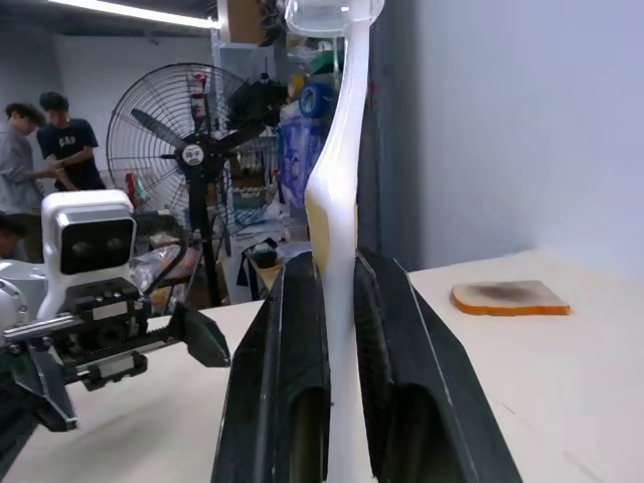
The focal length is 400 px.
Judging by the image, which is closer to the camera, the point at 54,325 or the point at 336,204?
the point at 336,204

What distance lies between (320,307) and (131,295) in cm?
21.0

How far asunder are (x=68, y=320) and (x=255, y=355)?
20.6 cm

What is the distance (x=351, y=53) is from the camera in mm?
101

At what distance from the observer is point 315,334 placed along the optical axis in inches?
2.47

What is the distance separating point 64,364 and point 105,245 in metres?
0.070

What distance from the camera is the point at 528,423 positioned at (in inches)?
12.60

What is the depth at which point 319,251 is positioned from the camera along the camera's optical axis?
85mm

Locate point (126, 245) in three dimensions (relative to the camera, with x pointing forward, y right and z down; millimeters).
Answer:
(244, -117, 2)

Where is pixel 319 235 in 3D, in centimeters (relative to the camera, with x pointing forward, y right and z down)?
(8.5, 0.1, -0.1)

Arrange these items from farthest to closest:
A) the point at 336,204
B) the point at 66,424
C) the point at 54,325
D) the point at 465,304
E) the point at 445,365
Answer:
the point at 465,304 > the point at 54,325 > the point at 66,424 > the point at 336,204 > the point at 445,365

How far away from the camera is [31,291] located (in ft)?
0.979

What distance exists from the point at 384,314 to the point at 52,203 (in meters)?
0.237

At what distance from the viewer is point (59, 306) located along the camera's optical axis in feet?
0.789

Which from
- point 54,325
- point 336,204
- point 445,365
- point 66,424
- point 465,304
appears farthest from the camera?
point 465,304

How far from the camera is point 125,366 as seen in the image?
252mm

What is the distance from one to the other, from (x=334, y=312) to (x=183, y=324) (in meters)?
0.201

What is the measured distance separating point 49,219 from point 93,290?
4.8 cm

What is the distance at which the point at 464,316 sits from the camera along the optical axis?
52.1 cm

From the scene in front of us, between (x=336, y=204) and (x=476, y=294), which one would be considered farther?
(x=476, y=294)

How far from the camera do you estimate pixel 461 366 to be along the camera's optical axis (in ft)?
0.201

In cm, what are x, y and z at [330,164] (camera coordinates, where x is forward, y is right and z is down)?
(8.8, 0.3, -1.7)

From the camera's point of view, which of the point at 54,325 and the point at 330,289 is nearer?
the point at 330,289
